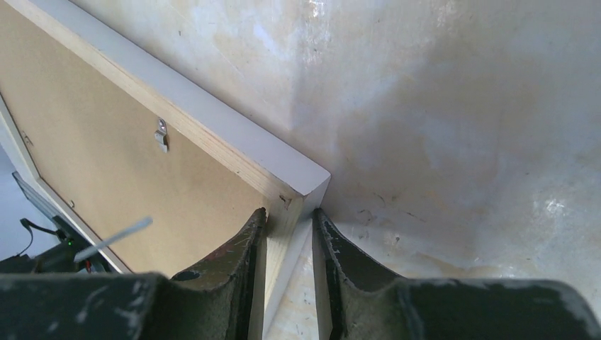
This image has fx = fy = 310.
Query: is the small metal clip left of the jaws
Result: Yes.
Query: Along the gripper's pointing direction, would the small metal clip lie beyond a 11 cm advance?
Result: No.
